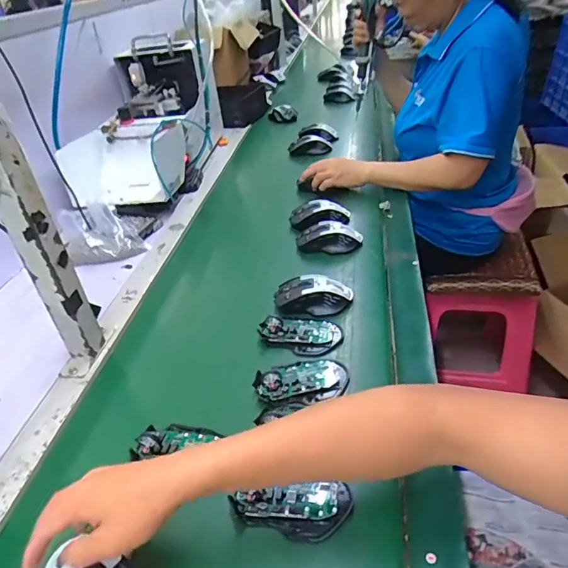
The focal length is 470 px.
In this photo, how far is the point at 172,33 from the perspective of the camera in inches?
62.21

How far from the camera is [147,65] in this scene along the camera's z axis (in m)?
1.216

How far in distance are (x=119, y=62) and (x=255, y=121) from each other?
0.454 m

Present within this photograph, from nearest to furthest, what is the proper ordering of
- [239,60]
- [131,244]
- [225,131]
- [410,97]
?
[131,244] → [410,97] → [225,131] → [239,60]

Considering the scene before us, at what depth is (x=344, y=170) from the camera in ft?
3.215

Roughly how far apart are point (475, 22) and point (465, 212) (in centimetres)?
37.8

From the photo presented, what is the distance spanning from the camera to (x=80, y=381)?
0.631 meters

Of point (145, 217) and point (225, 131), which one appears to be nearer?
point (145, 217)

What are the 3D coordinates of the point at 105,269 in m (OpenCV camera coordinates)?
(-0.327, -0.027, 0.852)

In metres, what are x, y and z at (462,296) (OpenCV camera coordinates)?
(0.435, 0.031, 1.135)

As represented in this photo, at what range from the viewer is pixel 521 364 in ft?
4.091

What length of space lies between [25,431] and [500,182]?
38.51 inches

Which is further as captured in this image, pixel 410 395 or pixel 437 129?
pixel 437 129

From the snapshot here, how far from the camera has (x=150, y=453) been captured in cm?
50.9

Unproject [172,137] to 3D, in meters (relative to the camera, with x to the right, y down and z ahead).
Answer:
(-0.249, -0.328, 1.042)

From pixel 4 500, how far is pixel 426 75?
39.61 inches

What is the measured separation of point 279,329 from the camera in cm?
65.5

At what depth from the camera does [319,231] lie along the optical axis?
32.55 inches

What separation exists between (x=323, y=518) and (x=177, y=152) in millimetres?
867

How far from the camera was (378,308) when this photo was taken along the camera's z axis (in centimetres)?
69.6

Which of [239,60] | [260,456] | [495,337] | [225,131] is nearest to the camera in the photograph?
[260,456]

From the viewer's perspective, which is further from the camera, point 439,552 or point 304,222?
point 304,222

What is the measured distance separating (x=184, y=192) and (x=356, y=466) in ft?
2.844
